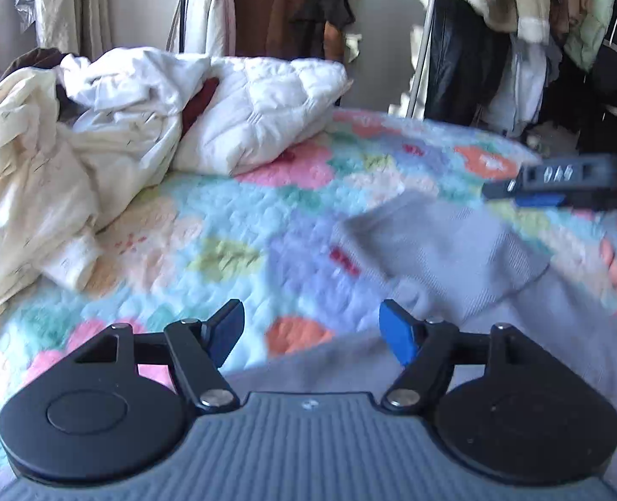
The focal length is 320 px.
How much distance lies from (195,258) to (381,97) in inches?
45.68

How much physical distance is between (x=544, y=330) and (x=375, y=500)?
11.06 inches

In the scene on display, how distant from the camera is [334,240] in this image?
31.6 centimetres

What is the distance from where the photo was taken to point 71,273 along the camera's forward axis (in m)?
0.222

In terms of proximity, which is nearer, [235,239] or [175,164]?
[235,239]

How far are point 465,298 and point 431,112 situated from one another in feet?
2.974

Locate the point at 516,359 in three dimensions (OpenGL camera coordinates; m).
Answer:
(0.061, -0.033, -0.075)

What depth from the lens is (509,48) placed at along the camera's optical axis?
31.89 inches

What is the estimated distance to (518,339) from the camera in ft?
0.263

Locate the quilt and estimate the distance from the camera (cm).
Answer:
(228, 224), 31.6 cm

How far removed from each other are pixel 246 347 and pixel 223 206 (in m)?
0.174

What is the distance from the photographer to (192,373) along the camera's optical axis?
7.2 cm

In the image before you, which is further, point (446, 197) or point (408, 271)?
point (446, 197)

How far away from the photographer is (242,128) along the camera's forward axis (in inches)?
14.96

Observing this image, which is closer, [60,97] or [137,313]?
[137,313]

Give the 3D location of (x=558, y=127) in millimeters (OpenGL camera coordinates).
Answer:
(1240, 581, -1123)

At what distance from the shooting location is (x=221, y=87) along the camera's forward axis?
0.431m

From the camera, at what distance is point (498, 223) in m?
0.280

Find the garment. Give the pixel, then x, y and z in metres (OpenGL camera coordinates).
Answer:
(454,249), at (0.151, -0.001, -0.306)
